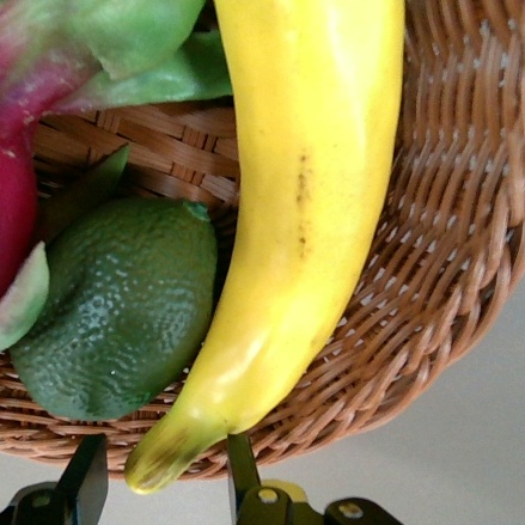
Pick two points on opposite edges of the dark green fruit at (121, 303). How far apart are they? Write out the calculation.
Real size ~ 8.1 cm
Endpoints: (77, 420), (162, 198)
Size in pixels = sqrt((162 - 77)**2 + (420 - 198)**2) = 238 px
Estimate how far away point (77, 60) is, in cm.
11.3
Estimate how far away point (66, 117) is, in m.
0.168
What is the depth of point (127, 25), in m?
0.106
